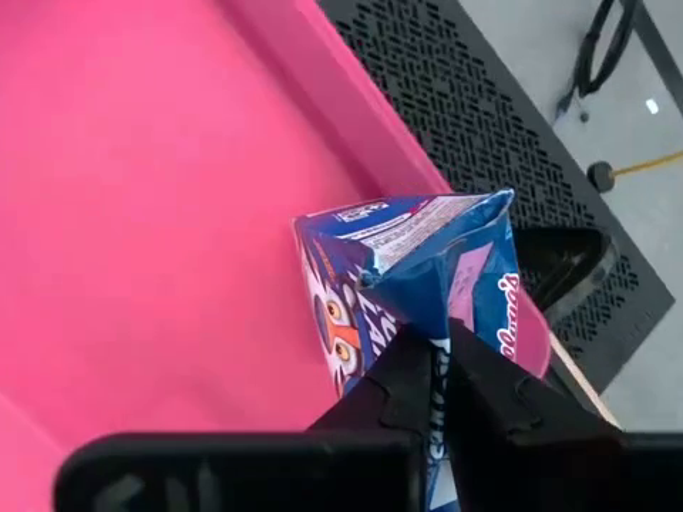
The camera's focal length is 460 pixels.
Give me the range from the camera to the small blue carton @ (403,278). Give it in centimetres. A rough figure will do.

9 centimetres

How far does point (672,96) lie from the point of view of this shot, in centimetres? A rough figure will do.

123 centimetres

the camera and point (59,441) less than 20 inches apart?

yep

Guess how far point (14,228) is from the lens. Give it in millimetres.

193 millimetres

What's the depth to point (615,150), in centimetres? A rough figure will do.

120 centimetres

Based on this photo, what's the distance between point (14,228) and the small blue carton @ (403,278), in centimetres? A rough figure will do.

17 centimetres

